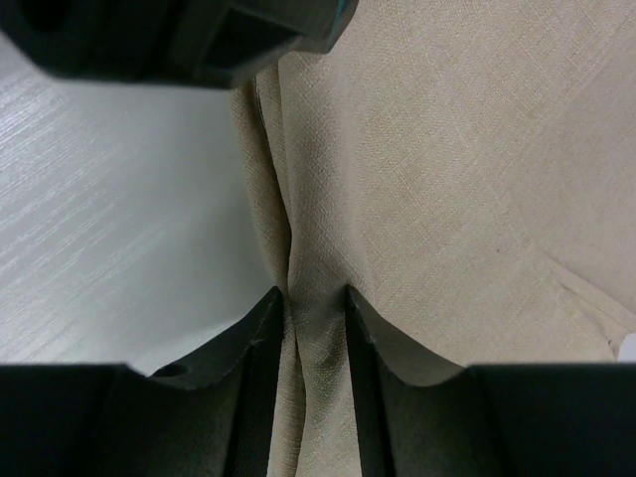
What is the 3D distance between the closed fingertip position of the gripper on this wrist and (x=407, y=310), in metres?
0.055

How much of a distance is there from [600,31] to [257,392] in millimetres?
231

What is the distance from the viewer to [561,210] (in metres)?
0.211

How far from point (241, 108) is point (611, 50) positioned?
198 mm

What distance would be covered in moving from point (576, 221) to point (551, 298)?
4.7cm

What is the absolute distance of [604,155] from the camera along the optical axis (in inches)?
8.56

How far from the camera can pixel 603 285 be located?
243 millimetres

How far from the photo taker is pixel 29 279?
0.376 ft

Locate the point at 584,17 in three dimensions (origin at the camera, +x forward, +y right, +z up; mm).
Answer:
(184, 128, 106)

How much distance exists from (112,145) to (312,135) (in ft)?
0.201

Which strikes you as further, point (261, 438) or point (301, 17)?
point (261, 438)

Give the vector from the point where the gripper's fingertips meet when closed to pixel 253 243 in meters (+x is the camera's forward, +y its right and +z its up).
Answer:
(-0.006, -0.021, 0.019)

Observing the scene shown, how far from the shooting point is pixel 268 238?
13.9 cm

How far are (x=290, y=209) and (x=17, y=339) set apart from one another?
9.3 centimetres

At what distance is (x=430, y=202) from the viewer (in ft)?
0.557

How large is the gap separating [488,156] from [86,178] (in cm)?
16.3

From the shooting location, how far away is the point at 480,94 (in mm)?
169

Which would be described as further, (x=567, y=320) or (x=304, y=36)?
(x=567, y=320)

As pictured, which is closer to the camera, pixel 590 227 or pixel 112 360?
pixel 112 360

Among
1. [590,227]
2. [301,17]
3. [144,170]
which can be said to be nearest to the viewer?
[301,17]

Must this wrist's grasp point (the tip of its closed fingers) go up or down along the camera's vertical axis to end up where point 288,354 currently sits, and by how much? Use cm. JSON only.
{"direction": "down", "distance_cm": 2.3}

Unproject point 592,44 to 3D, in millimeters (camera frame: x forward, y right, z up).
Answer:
(191, 137, 97)

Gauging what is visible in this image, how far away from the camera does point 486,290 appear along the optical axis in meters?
0.199

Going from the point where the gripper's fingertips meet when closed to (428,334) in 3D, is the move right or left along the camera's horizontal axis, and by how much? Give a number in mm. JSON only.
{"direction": "right", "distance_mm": 57}

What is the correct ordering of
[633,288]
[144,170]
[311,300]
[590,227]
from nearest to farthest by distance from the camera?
[144,170], [311,300], [590,227], [633,288]

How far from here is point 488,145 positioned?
0.585ft

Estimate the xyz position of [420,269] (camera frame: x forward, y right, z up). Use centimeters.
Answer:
(17.6, 4.7, -1.4)
